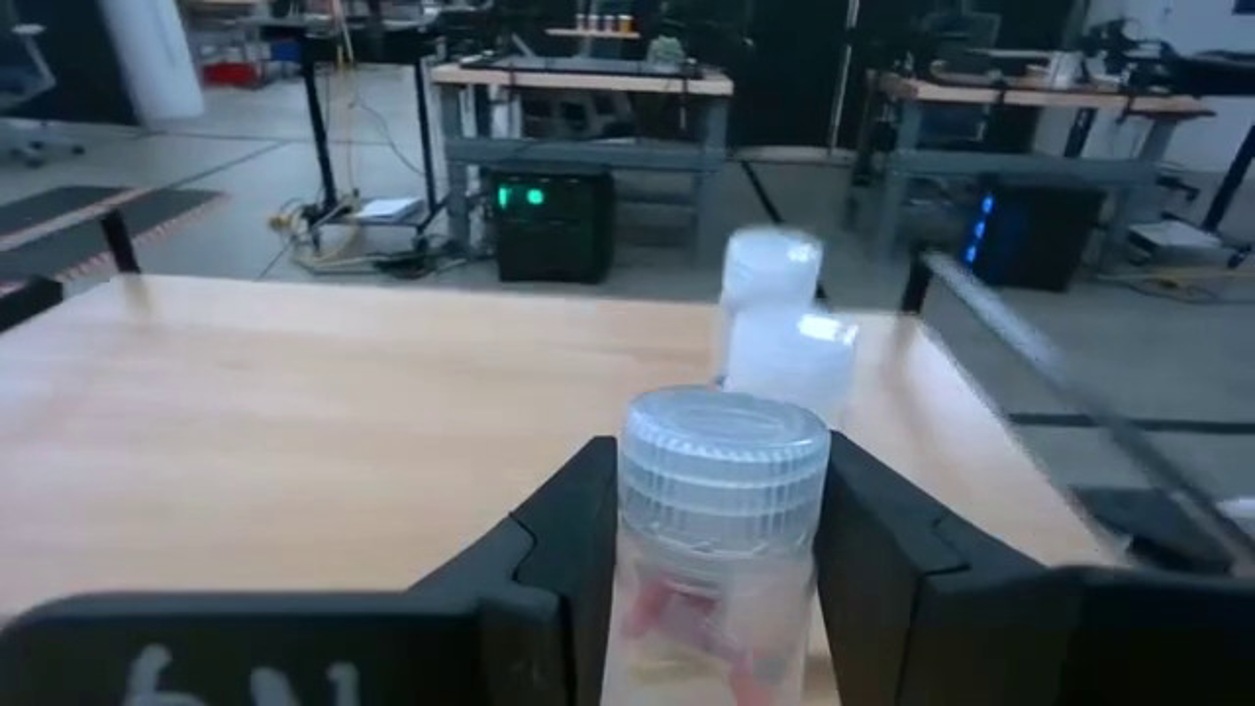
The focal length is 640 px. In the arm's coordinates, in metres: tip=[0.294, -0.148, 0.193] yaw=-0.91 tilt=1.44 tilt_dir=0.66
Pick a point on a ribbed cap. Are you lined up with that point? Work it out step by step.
Ribbed cap: pixel (724, 455)
Spot straight below the gripper: (694, 468)
Offset right in the image: about 0.001 m
Offset up in the image: about -0.016 m (measured in the arm's xy plane; from this camera angle, the point appears above the landing spot)
Image right, in the arm's axes = (cos(yaw), sin(yaw)) = (cos(-0.91), sin(-0.91)) = (0.614, -0.790)
Image up, in the arm's axes = (-sin(yaw), cos(yaw)) = (0.790, 0.614)
Move = offset right * image right + offset up * image up = 0.001 * (0.614, -0.790) + (-0.016) * (0.790, 0.614) = (-0.012, -0.011) m
Target = tip + move = (0.294, -0.148) + (-0.012, -0.011) = (0.282, -0.159) m
Distance to move = sqrt((-0.012)^2 + (-0.011)^2) = 0.016 m
Lined up (within 0.02 m)? 0.016 < 0.02, so yes
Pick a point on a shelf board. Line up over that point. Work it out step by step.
Shelf board: pixel (355, 395)
Spot straight below the gripper: (694, 468)
Offset right in the image: about -0.117 m
Offset up in the image: about 0.125 m
Image right, in the arm's axes = (cos(yaw), sin(yaw)) = (cos(-0.91), sin(-0.91)) = (0.614, -0.790)
Image up, in the arm's axes = (-sin(yaw), cos(yaw)) = (0.790, 0.614)
Move = offset right * image right + offset up * image up = -0.117 * (0.614, -0.790) + 0.125 * (0.790, 0.614) = (0.027, 0.169) m
Target = tip + move = (0.294, -0.148) + (0.027, 0.169) = (0.321, 0.021) m
Distance to move = sqrt(0.027^2 + 0.169^2) = 0.171 m
Already lined up (within 0.02 m)? 0.171 >= 0.02, so no
